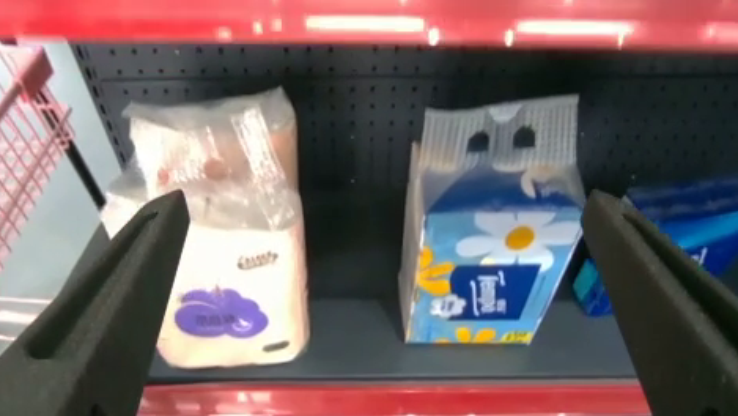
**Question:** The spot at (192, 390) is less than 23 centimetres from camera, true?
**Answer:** nope

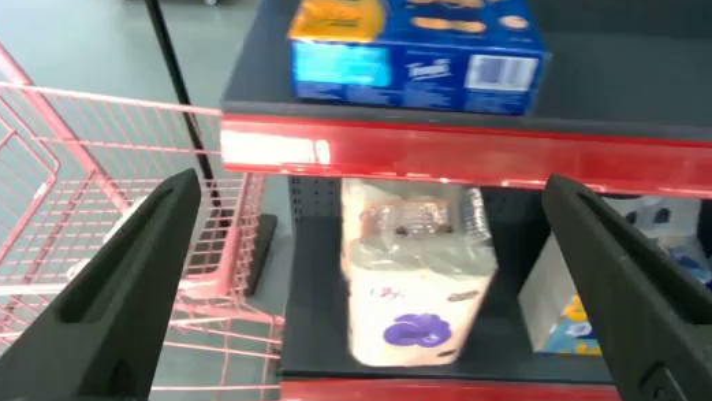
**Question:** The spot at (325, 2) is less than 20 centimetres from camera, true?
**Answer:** nope

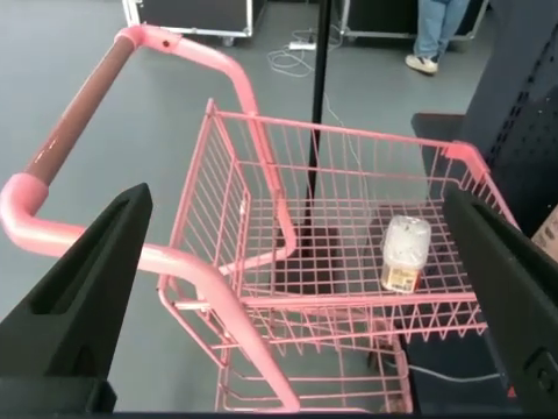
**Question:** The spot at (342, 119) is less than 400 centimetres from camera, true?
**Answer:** yep

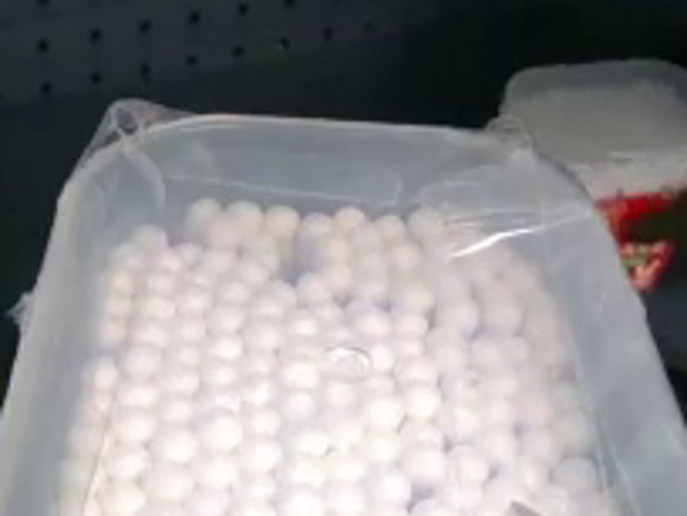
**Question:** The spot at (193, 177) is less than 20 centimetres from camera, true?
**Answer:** yep

